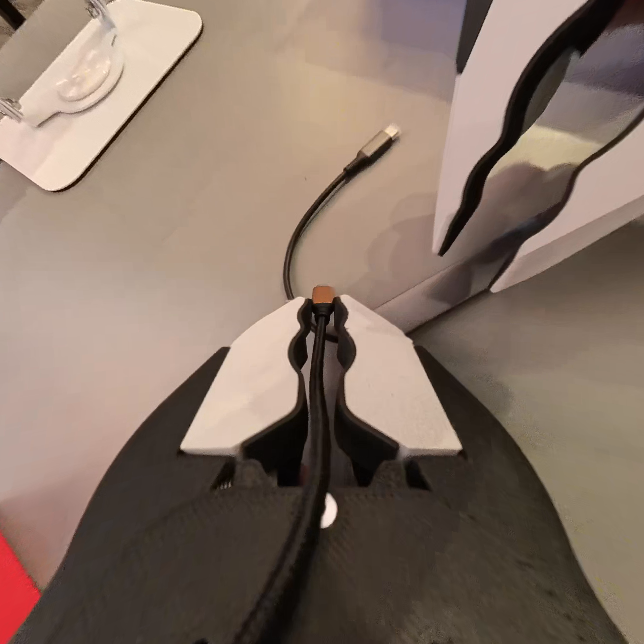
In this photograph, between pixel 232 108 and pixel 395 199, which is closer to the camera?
pixel 395 199

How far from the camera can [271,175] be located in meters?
0.20

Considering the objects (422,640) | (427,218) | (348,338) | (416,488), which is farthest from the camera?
(427,218)

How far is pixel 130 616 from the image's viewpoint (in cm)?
3.8

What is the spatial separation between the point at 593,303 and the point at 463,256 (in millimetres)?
63

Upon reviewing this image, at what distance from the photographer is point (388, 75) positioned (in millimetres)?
198

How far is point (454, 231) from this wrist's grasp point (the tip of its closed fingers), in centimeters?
6.9

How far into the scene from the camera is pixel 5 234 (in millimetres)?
247

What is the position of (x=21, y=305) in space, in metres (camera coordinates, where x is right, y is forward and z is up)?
(-0.242, 0.218, 0.013)

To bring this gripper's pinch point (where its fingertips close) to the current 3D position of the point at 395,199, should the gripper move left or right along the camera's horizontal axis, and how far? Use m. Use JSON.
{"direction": "right", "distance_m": 0.046}

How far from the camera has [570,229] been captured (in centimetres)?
8.6

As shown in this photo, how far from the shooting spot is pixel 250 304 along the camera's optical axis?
0.17 meters

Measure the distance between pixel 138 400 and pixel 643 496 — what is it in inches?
10.06

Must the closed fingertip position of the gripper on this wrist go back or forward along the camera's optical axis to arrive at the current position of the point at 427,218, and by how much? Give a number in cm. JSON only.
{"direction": "forward", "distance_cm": 2.0}

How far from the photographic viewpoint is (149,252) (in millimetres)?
204

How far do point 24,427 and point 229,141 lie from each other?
0.26 meters

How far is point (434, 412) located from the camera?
0.07 meters

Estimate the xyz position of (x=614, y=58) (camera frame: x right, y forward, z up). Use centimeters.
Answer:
(17.6, 16.2, 15.9)

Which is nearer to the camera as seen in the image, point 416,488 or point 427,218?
point 416,488

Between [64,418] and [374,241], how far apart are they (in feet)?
0.77

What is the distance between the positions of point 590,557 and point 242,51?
40.6 centimetres

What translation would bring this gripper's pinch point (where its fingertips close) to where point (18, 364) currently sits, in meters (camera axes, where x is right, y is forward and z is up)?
(-0.227, 0.059, -0.042)

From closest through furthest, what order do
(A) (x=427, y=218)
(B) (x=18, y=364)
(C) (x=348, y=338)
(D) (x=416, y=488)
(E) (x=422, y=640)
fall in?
1. (E) (x=422, y=640)
2. (D) (x=416, y=488)
3. (C) (x=348, y=338)
4. (A) (x=427, y=218)
5. (B) (x=18, y=364)

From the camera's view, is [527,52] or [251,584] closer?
[251,584]

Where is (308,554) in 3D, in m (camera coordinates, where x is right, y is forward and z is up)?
(-0.002, 0.044, -0.038)

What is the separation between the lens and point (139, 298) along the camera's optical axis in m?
0.19

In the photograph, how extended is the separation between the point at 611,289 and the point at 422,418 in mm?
137
